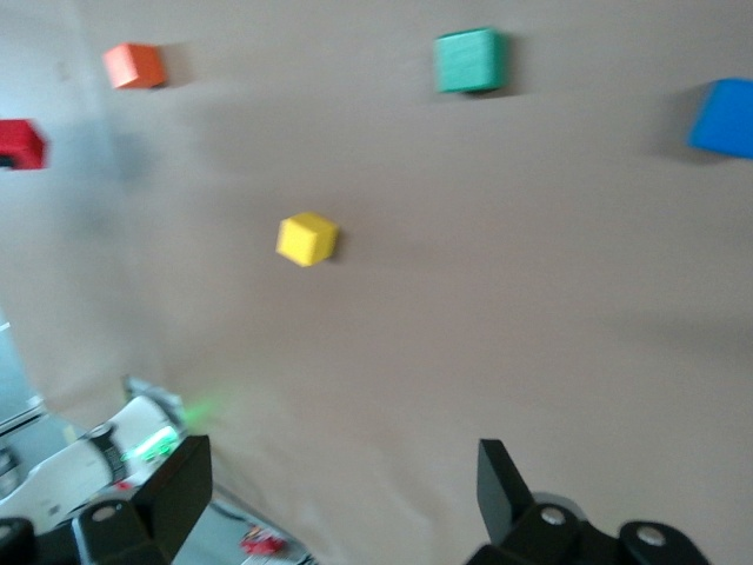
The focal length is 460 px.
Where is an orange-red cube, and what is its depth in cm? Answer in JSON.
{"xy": [134, 64], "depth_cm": 64.3}
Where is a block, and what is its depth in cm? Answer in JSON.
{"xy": [722, 130], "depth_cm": 33.1}
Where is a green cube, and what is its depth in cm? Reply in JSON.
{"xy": [468, 58], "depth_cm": 41.1}
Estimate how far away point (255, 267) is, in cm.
71.5
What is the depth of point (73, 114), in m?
0.828
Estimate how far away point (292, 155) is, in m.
0.608
